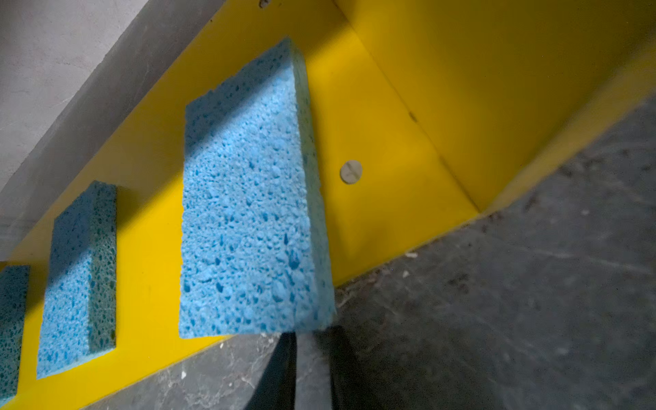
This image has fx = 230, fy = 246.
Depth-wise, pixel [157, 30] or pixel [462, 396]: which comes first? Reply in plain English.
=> Going with pixel [462, 396].
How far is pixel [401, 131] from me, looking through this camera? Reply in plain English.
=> Roughly 9.4 cm.
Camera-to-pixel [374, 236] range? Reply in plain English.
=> Around 9.2 cm.
